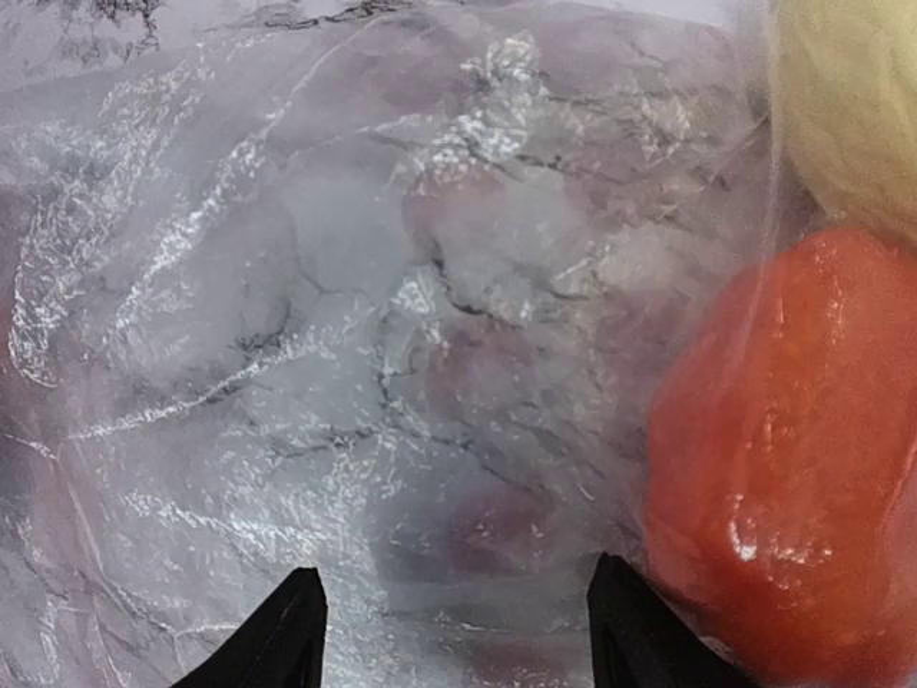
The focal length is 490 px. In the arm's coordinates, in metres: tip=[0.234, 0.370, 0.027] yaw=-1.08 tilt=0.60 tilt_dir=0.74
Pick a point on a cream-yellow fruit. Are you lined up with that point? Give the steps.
Cream-yellow fruit: at (854, 139)
Spot straight below the gripper: (469, 562)
Offset right in the image ≈ 0.116 m
Offset up in the image ≈ 0.108 m
Image right, in the arm's axes = (cos(yaw), sin(yaw)) = (cos(-1.08), sin(-1.08)) = (0.471, -0.882)
Image up, in the arm's axes = (-sin(yaw), cos(yaw)) = (0.882, 0.471)
Move = offset right × image right + offset up × image up = 0.116 × (0.471, -0.882) + 0.108 × (0.882, 0.471) = (0.150, -0.051) m
Goal = tip + move = (0.234, 0.370) + (0.150, -0.051) = (0.384, 0.319) m
Length of the move = √(0.150² + (-0.051)²) = 0.158 m
Lined up (within 0.02 m)? 0.158 ≥ 0.02, so no
